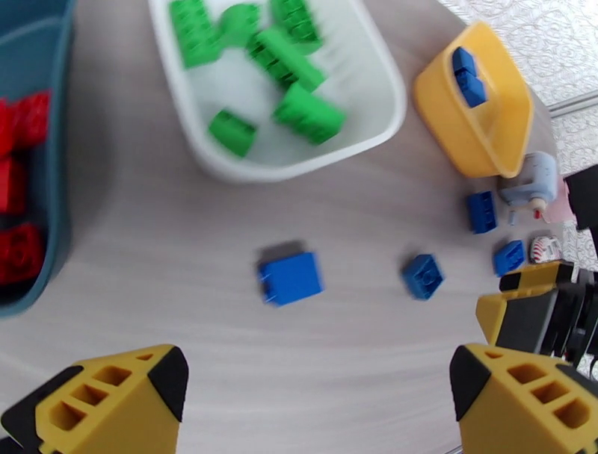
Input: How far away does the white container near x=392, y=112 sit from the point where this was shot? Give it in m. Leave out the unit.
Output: 0.222
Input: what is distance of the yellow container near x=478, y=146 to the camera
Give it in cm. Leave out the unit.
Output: 27.9
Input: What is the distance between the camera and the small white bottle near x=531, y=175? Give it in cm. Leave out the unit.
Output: 33.9
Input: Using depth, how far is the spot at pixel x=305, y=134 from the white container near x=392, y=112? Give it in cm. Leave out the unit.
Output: 7.1
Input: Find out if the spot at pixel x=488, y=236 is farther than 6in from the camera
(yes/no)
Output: Yes
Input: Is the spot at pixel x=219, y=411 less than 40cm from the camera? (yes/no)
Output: Yes
